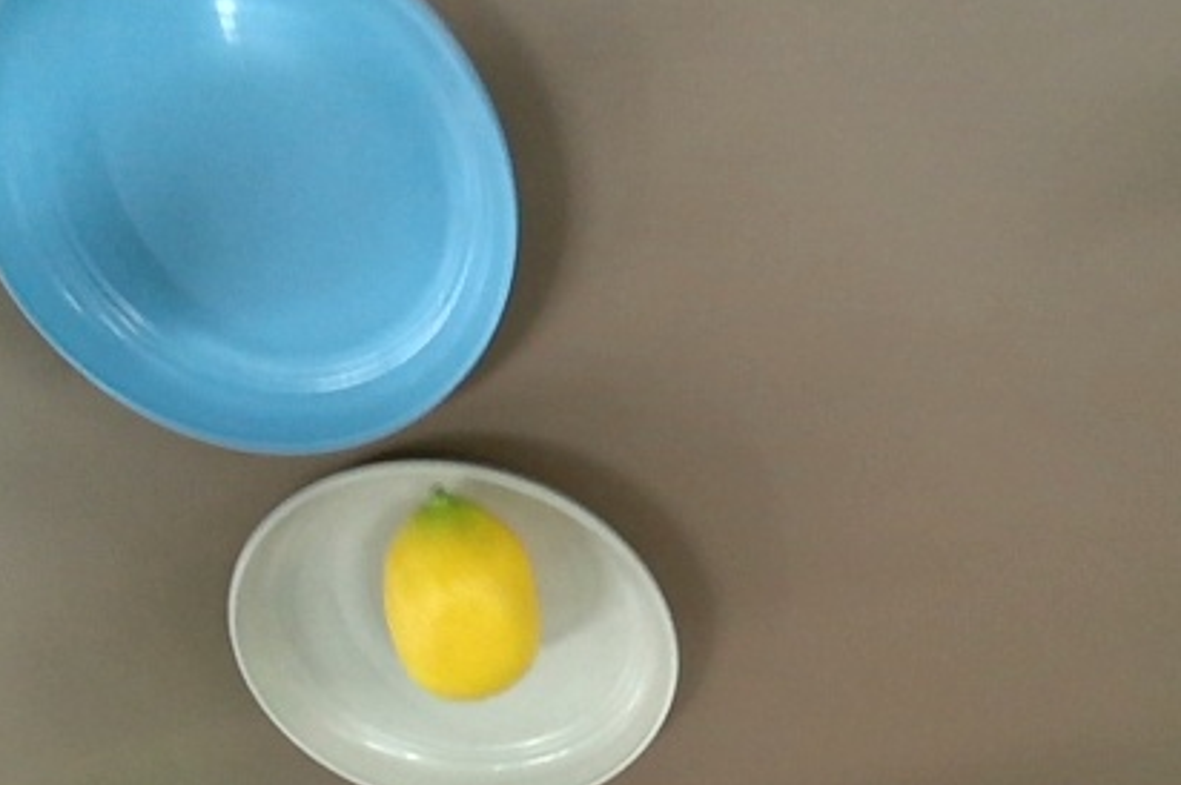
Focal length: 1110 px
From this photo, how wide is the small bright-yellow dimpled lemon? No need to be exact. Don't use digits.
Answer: fifty-eight millimetres
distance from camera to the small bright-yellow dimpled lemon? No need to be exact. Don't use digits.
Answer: four hundred seventeen millimetres
